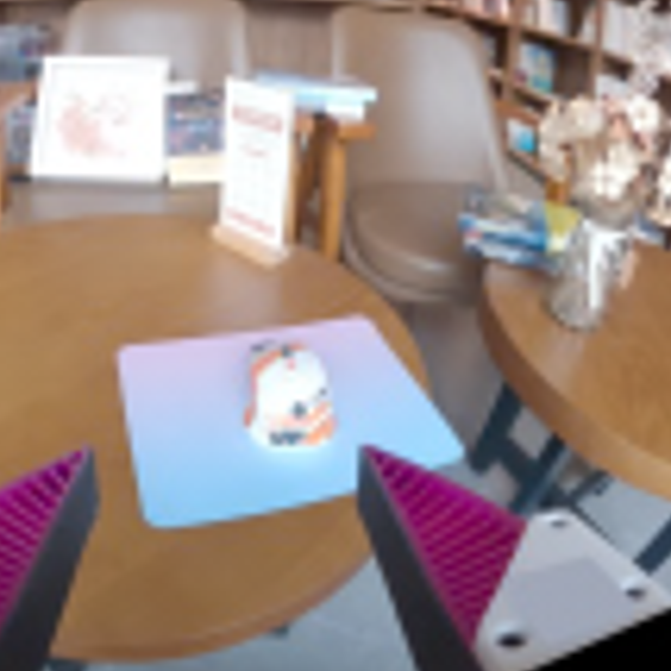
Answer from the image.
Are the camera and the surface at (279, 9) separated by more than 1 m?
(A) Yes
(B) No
A
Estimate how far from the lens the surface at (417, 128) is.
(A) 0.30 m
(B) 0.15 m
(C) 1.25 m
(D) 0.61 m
C
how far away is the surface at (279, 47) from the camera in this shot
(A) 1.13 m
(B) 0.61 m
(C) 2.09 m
C
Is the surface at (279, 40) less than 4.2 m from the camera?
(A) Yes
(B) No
A
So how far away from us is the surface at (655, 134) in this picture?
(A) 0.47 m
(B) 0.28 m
A
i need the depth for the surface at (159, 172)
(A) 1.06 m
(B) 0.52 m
A
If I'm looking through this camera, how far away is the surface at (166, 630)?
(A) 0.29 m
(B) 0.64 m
A
